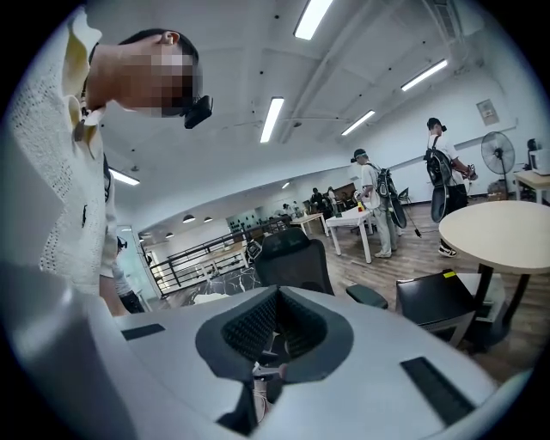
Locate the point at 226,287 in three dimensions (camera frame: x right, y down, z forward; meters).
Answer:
(-0.505, 0.681, 1.193)

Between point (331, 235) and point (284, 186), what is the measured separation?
3298 millimetres

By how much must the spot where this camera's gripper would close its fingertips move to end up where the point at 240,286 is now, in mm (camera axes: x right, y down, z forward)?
(-332, 575, 1030)

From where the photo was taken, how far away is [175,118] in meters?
2.015

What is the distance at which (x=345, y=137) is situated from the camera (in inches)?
189.67

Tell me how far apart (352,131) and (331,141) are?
1.109 m

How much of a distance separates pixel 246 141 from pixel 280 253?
426.7 centimetres

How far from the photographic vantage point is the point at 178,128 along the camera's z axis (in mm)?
2318

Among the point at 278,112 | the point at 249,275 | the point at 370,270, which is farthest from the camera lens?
the point at 278,112

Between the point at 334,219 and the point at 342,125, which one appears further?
the point at 342,125

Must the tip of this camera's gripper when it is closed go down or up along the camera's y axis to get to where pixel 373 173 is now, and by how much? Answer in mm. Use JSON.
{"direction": "up", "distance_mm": 799}

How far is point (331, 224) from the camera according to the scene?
96.00 inches

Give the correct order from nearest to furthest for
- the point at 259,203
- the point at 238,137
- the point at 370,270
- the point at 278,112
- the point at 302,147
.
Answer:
1. the point at 370,270
2. the point at 278,112
3. the point at 238,137
4. the point at 302,147
5. the point at 259,203

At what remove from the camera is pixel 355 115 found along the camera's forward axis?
339.0cm

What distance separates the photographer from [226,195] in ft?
12.709

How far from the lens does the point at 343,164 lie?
5.106 meters

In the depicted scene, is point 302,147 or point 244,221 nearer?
point 302,147

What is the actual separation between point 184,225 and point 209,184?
3.258 m

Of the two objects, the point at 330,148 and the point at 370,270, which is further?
the point at 330,148

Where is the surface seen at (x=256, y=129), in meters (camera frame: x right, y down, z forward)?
(-0.586, -2.862, 3.455)

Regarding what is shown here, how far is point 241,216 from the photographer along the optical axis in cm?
598.1

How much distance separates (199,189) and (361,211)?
4.336 metres

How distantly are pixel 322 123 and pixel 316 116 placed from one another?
49.8cm

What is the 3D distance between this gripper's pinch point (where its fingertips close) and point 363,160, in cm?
240.1

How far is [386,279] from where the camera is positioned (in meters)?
1.330

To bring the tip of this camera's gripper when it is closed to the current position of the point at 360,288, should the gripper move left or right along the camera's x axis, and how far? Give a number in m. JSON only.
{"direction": "right", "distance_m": 0.433}

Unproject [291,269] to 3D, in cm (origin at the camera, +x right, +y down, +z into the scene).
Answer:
(12.0, 35.3, 90.8)
